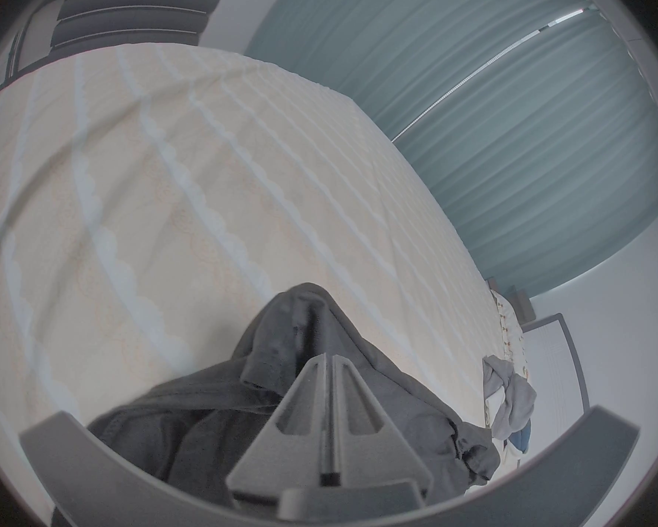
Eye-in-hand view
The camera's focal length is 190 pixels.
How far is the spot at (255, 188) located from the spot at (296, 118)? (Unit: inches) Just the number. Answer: 9.2
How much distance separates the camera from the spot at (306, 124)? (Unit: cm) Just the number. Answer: 31.3
